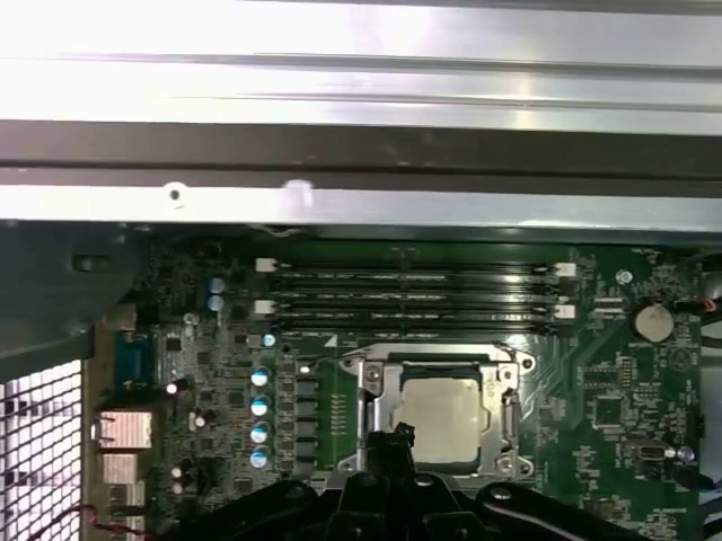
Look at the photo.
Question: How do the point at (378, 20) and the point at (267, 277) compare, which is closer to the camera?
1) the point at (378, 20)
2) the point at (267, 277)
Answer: 2)

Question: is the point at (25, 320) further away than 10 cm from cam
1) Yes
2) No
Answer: 1)

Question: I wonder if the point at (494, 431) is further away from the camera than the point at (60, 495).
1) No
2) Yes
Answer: 2)

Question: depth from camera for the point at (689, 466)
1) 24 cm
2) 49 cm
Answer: 1)

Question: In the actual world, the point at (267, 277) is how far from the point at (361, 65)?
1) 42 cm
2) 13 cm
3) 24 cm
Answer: 2)

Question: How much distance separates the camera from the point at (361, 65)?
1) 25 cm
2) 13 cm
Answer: 1)

